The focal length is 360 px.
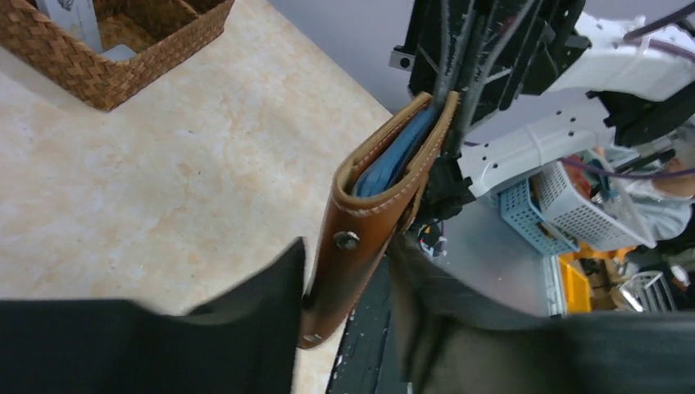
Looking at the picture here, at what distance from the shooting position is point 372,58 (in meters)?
0.774

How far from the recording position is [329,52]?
0.747m

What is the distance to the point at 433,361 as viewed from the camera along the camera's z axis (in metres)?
0.075

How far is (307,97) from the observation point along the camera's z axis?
63.6 centimetres

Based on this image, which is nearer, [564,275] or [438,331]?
[438,331]

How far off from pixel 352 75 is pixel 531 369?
792mm

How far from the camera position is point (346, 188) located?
0.102 m

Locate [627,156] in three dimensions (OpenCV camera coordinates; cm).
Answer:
(78.7, -11.7, 100.6)

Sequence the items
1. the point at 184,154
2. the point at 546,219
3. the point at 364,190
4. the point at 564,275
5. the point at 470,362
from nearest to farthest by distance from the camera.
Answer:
the point at 470,362, the point at 364,190, the point at 184,154, the point at 546,219, the point at 564,275

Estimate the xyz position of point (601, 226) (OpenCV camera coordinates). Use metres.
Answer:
(0.559, 0.067, 0.788)

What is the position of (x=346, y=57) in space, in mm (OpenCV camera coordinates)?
(-15, -301, 761)

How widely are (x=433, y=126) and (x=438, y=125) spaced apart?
0.014 meters

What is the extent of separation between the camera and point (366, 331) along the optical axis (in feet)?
1.586

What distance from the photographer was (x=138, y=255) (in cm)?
35.4

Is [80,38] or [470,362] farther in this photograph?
[80,38]

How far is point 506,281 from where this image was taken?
768 millimetres

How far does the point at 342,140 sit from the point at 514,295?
500mm

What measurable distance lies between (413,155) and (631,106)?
45.4 centimetres

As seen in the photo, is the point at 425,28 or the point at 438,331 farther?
the point at 425,28

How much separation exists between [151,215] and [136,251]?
0.141 ft

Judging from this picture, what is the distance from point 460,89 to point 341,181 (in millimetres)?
78

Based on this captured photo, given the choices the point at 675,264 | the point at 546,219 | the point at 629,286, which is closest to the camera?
the point at 546,219

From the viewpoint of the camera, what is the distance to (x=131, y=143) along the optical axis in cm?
40.0
